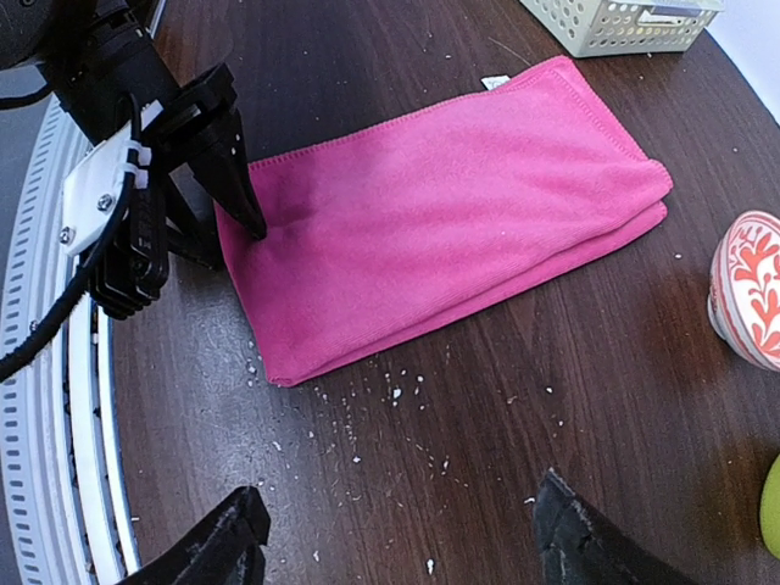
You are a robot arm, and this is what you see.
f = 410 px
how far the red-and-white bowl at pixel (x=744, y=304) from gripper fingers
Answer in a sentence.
Distance is 0.228 m.

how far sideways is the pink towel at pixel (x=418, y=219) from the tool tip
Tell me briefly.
0.012 m to the right, approximately.

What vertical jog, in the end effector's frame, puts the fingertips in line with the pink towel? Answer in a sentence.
The pink towel is 0.026 m up.

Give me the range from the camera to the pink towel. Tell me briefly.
About 0.251 m.

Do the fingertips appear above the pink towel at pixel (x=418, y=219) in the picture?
No.

